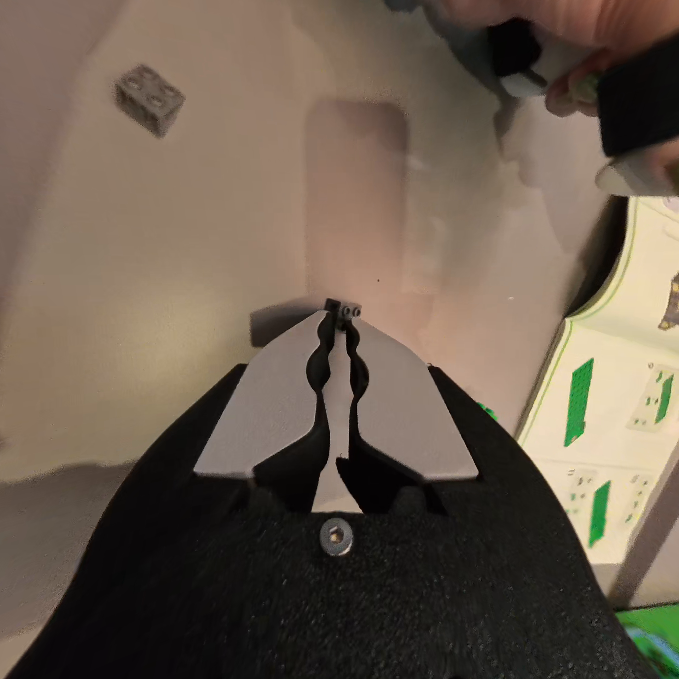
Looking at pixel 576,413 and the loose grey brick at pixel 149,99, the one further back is pixel 576,413.
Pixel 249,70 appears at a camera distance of 4.6 in.
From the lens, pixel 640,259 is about 6.7 in away.
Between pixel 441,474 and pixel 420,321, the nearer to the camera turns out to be pixel 441,474.
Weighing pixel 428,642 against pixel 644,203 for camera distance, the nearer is pixel 428,642.
